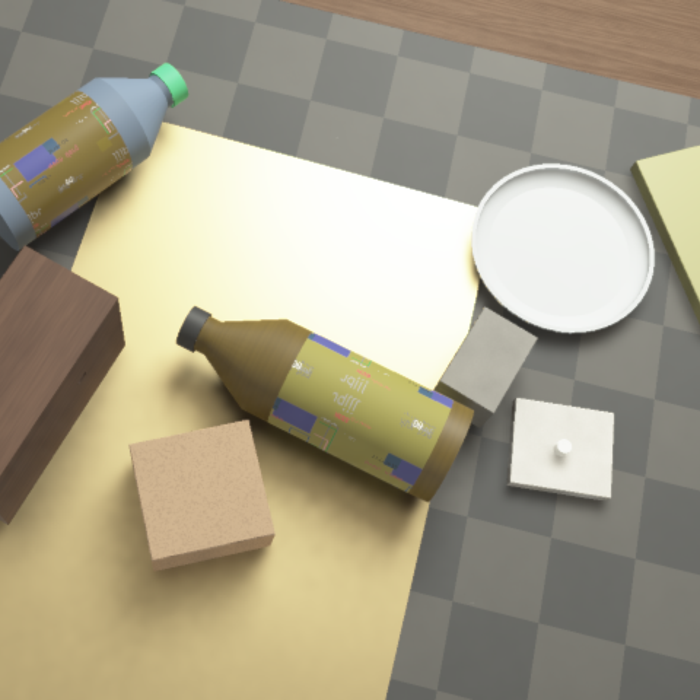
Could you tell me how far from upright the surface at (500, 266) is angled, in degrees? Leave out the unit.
89
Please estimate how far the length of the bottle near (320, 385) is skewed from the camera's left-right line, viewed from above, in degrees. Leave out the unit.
25
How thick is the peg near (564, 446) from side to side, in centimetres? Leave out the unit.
1.0
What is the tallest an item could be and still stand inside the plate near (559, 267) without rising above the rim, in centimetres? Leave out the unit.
0.9
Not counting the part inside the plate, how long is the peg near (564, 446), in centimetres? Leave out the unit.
0.9
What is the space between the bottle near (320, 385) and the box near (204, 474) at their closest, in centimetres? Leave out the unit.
0.9
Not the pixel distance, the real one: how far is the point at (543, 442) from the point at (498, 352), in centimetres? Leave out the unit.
7.3
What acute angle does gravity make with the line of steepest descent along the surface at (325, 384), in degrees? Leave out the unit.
82
